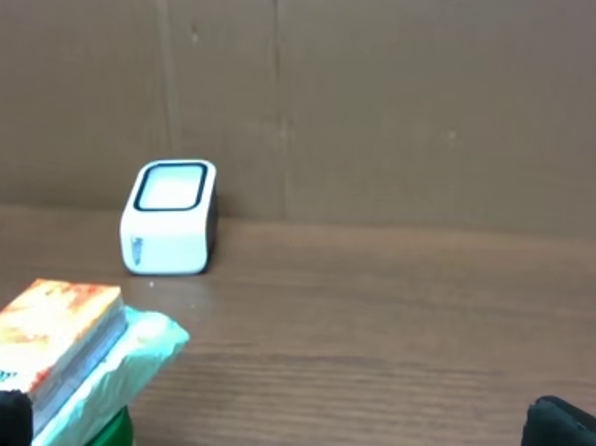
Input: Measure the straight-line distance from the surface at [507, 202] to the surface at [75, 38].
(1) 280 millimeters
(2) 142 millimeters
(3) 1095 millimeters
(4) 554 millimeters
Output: (4) 554 millimeters
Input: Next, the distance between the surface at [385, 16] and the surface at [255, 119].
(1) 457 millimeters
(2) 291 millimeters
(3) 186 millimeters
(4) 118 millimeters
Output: (3) 186 millimeters
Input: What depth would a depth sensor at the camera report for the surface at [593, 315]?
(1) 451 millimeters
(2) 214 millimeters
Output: (1) 451 millimeters
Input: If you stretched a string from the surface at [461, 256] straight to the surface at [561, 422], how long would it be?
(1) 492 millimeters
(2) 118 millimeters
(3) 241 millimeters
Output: (1) 492 millimeters
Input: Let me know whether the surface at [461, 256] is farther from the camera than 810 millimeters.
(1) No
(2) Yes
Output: (1) No
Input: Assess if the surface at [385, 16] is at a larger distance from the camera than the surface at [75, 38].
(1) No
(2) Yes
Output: (1) No
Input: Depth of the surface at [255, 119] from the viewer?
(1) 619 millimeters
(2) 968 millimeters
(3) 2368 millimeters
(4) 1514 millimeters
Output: (1) 619 millimeters
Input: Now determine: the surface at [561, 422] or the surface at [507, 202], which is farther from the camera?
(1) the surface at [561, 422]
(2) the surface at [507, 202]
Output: (2) the surface at [507, 202]
